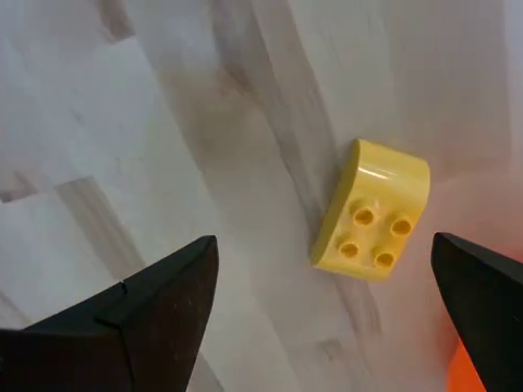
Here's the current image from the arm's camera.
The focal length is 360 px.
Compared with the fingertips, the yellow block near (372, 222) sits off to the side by 0.018 meters right.
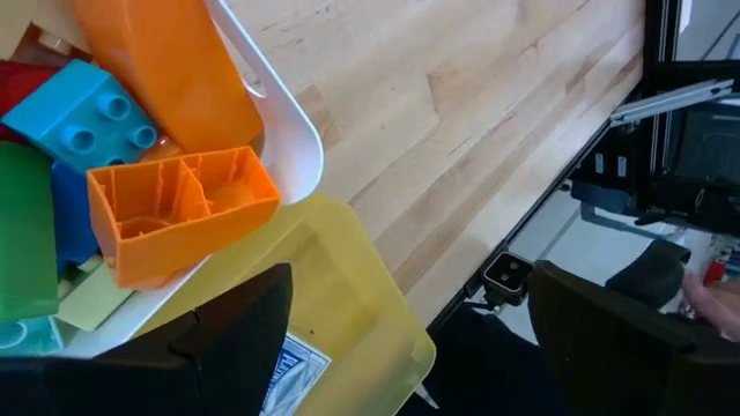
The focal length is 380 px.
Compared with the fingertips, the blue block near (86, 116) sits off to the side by 0.108 meters left.
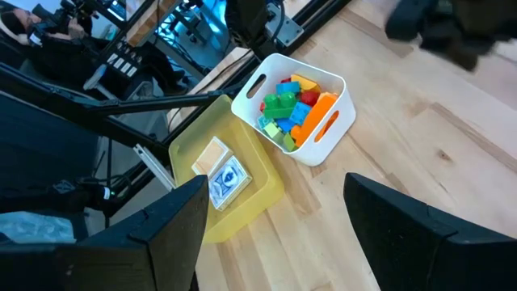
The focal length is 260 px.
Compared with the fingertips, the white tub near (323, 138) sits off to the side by 0.088 meters right.
